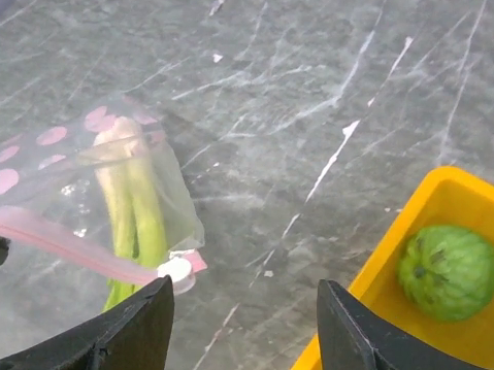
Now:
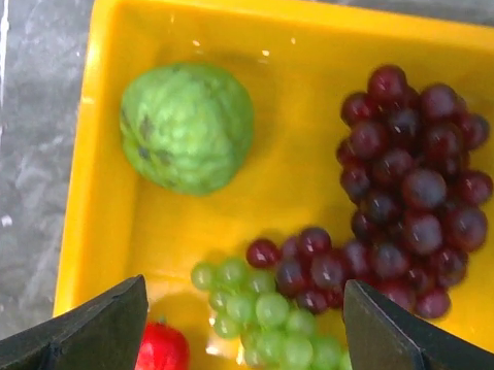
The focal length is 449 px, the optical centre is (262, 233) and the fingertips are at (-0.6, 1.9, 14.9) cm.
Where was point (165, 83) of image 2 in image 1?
[463, 236]
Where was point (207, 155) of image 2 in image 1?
[471, 293]
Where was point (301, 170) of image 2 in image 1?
out of view
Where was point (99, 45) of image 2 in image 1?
[420, 199]
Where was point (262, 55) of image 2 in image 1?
out of view
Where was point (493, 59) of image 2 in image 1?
out of view
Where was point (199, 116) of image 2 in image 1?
[479, 265]
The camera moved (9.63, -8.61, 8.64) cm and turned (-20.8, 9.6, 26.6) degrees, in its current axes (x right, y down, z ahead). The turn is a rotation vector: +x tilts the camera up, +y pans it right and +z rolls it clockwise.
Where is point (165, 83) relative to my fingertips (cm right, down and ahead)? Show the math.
Same point in image 1: (463, 236)
Lens distortion: small
Without the rotation = (463, 236) rotated by (20.8, -9.6, -26.6) degrees = (336, -4)
Disparity in x = 336 - 165 = 171 px
Pixels from centre = 336 - 262 = 74 px
Depth = (focal length × move right - pixels from centre × move ahead) / disparity = (449 × 9.63 - 74 × 8.64) / 171 = (4323.87 - 639.36) / 171 = 3684.51 / 171 = 21.5 cm
Right of the camera = (x - centre x) × depth / focal length = (165 - 262) × 21.5 / 449 = -4.6 cm
Down from the camera = (y - centre y) × depth / focal length = (83 - 233) × 21.5 / 449 = -7.2 cm
From the fingertips = (right, down, depth) - fingertips = (-4.6, -7.2, 21.5) - (-0.6, 1.9, 14.9) = (-4.0, -9.1, 6.6) cm
Between the fingers? no
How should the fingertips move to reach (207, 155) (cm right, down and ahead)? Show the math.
Same point in image 1: (471, 293)
Lens distortion: small
Without the rotation = (471, 293) rotated by (20.8, -9.6, -26.6) degrees = (363, 51)
Disparity in x = 363 - 207 = 156 px
Pixels from centre = 363 - 262 = 101 px
Depth = (focal length × move right - pixels from centre × move ahead) / disparity = (449 × 9.63 - 101 × 8.64) / 156 = (4323.87 - 872.64) / 156 = 3451.23 / 156 = 22.1 cm
Right of the camera = (x - centre x) × depth / focal length = (207 - 262) × 22.1 / 449 = -2.7 cm
Down from the camera = (y - centre y) × depth / focal length = (155 - 233) × 22.1 / 449 = -3.8 cm
From the fingertips = (right, down, depth) - fingertips = (-2.7, -3.8, 22.1) - (-0.6, 1.9, 14.9) = (-2.1, -5.7, 7.2) cm
Between the fingers? no
